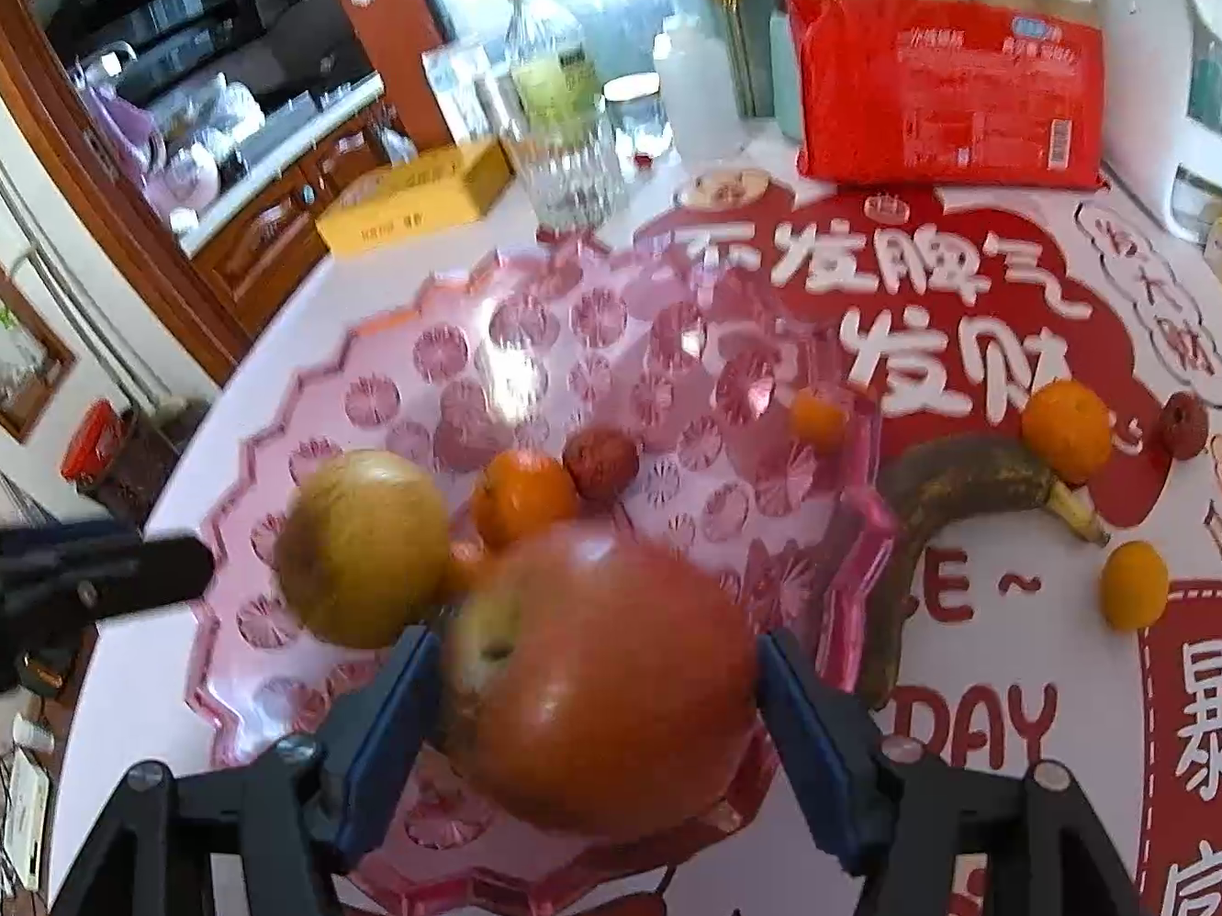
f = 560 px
Operator: If this photo were flipped left-to-right, would the yellow pear be to the left or right of the dark banana?
Robot: Right.
Operator: Suppose I rotate this shot 90° counterclockwise to make it portrait. Will the dark banana sit lower or higher in the frame than the red apple?
Robot: Higher.
Operator: If the arm was aimed at the small red fruit at (600,463) but stopped at the yellow pear, on which side of its target did it miss, left or right?
Robot: Left.
Operator: To fill a windowsill from end to end, which would you need a greater number of, the small red fruit at (600,463) or the yellow pear?
Robot: The small red fruit.
Operator: If the small red fruit at (600,463) and the yellow pear were each packed in a box cut exactly to size, which box would the small red fruit at (600,463) go into, the smaller box or the bigger box?
Robot: The smaller box.
Operator: Would the red apple need a longer hook than the small red fruit at (600,463) to pull it in to the camera?
Robot: No.
